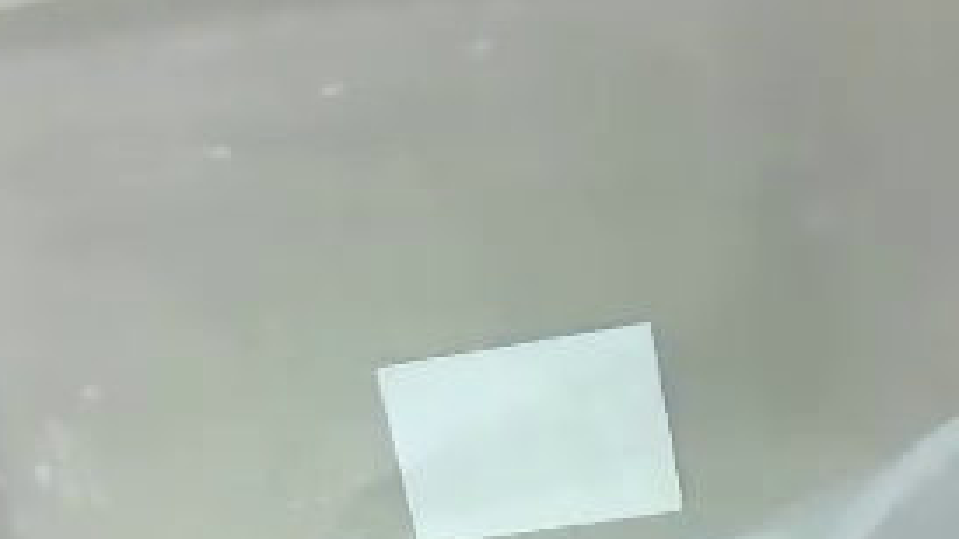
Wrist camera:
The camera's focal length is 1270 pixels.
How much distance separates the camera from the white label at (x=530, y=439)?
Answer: Approx. 23.1 cm.
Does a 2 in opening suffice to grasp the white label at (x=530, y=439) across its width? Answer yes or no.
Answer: Yes.
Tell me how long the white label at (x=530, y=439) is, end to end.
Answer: Approx. 5.1 cm.
